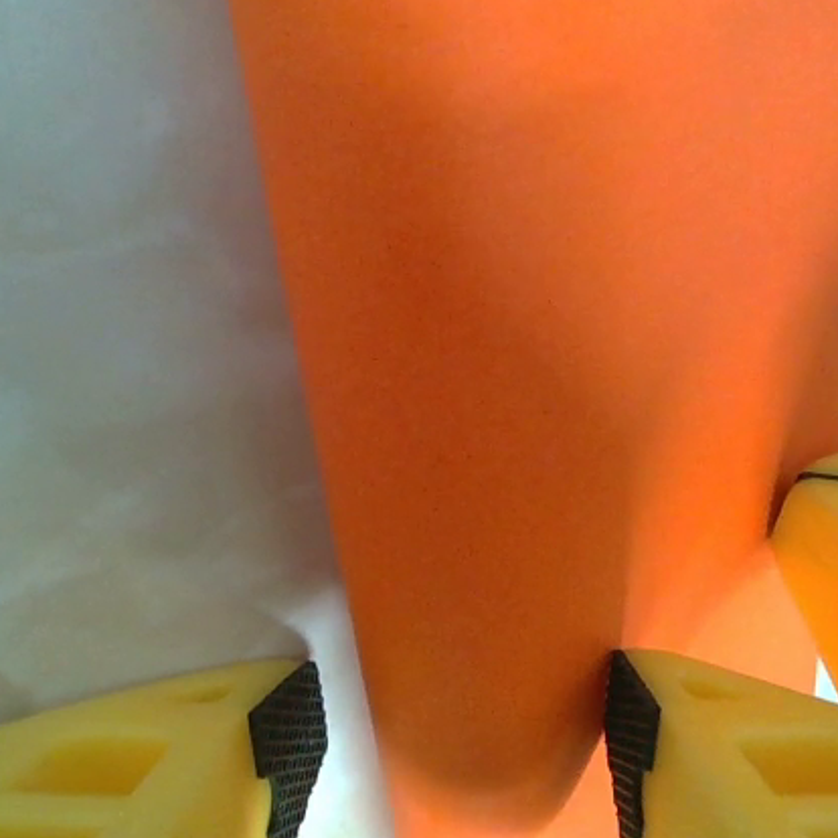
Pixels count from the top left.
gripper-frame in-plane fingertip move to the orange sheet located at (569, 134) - Right 1.1 centimeters / up 6.0 centimeters.
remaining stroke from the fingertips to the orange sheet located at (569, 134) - 1.3 centimeters.
